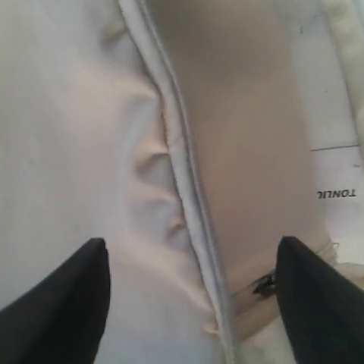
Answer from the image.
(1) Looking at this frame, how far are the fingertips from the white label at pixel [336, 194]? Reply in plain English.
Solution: The Euclidean distance from the gripper fingertips to the white label at pixel [336, 194] is 0.194 meters.
